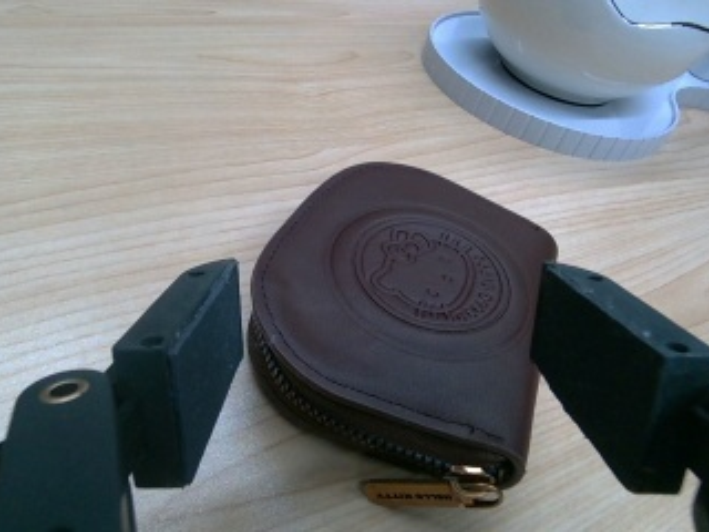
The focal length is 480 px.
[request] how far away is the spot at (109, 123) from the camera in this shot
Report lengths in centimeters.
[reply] 20.8cm
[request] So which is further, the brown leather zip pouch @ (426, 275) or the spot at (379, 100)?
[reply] The spot at (379, 100)
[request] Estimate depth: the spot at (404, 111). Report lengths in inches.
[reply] 10.6in
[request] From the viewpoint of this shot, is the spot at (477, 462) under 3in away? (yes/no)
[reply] No
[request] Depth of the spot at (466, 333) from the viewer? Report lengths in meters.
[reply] 0.135m
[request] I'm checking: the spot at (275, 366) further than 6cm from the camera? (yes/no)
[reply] Yes
